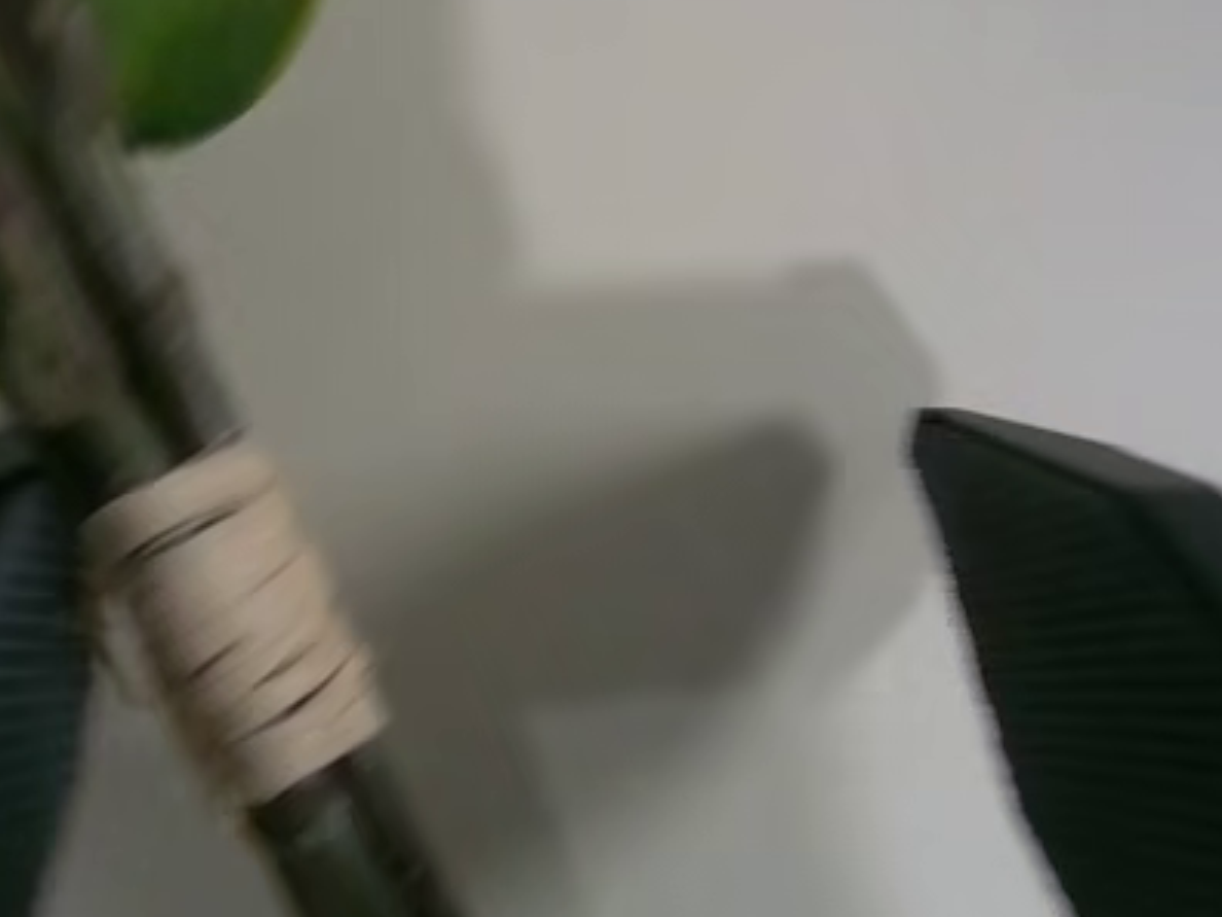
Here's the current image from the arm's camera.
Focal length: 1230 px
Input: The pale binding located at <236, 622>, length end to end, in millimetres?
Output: 23 mm, roughly.
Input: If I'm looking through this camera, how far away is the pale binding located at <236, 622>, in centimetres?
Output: The pale binding located at <236, 622> sits about 8 cm away.
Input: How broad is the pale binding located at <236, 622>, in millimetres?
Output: I'd estimate 15 mm.
